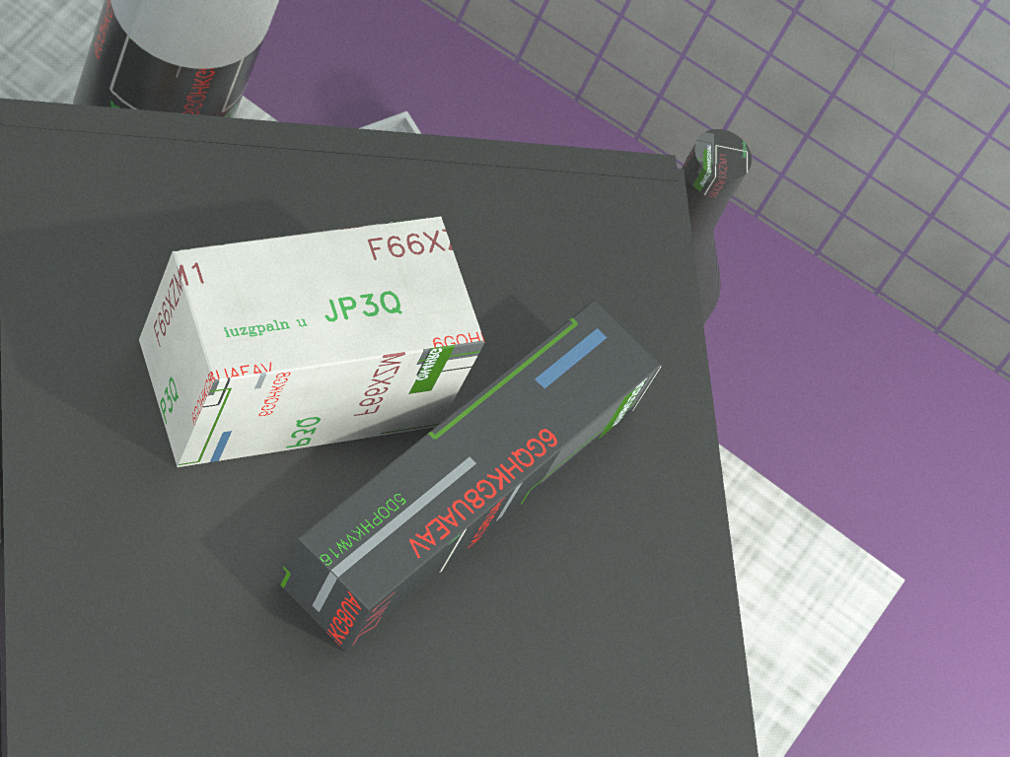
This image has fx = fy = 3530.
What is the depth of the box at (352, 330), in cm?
153.6
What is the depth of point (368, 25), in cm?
211.7
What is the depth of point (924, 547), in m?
2.043
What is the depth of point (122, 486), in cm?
149.0
